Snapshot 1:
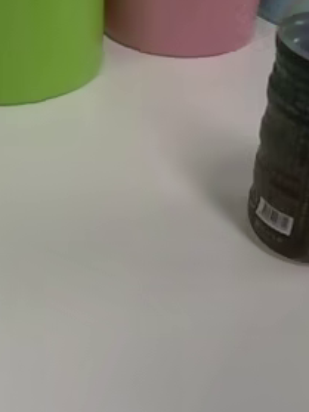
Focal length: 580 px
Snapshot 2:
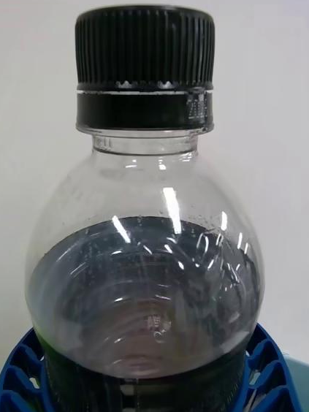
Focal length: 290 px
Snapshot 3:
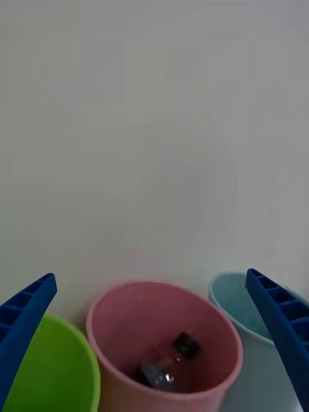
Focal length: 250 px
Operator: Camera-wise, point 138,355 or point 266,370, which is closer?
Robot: Point 266,370 is closer.
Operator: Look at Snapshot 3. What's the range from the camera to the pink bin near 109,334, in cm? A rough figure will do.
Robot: About 31 centimetres.
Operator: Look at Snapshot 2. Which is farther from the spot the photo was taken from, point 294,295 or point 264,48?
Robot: Looks like point 294,295.
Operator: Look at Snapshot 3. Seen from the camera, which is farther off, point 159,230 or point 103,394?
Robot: The farther one is point 159,230.
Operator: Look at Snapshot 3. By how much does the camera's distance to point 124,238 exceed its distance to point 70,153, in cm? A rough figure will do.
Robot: Roughly 7 centimetres.
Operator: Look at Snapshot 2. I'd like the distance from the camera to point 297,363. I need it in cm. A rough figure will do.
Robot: Maybe 36 centimetres.
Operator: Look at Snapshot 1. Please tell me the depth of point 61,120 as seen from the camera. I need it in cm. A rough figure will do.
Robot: Roughly 42 centimetres from the viewpoint.
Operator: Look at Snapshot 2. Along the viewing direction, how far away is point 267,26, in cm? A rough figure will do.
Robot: Somewhere near 30 centimetres.
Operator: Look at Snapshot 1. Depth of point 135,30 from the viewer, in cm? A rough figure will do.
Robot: It's 49 centimetres away.
